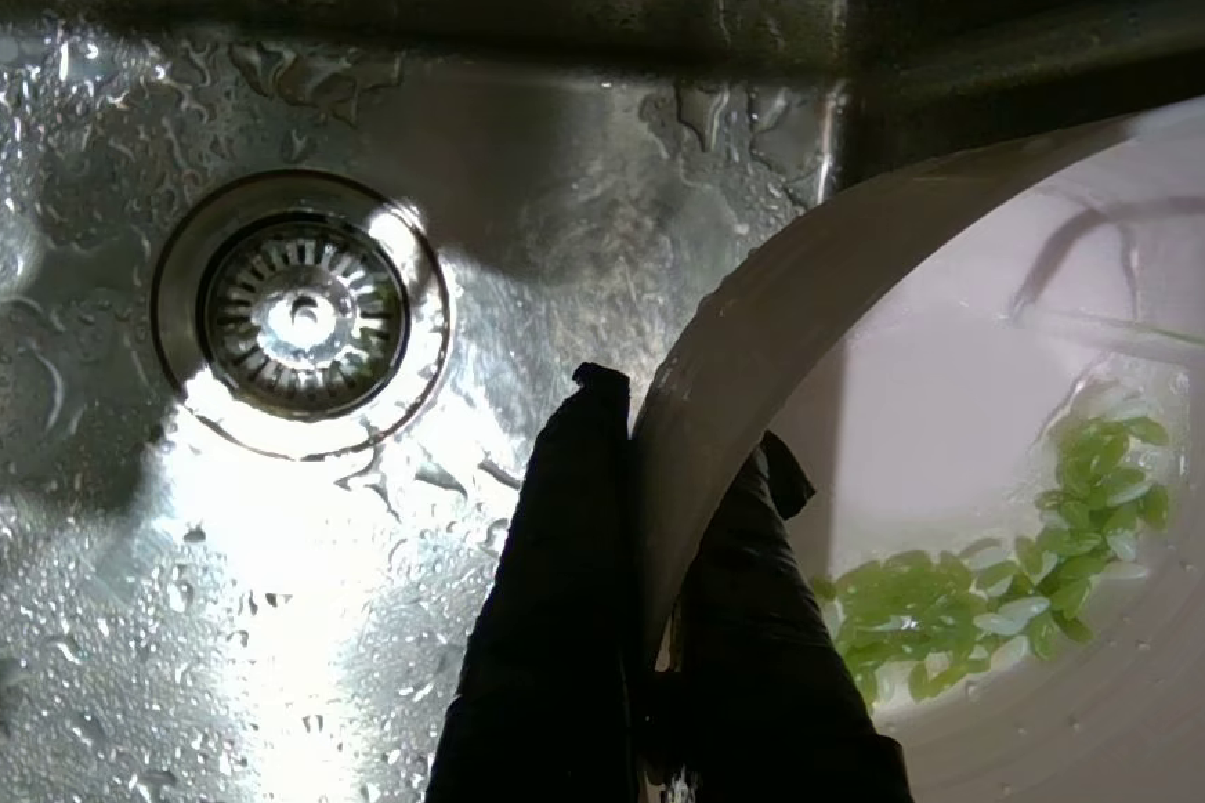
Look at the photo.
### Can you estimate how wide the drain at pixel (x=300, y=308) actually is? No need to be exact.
0.12 m

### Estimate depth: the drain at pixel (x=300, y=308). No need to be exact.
0.38 m

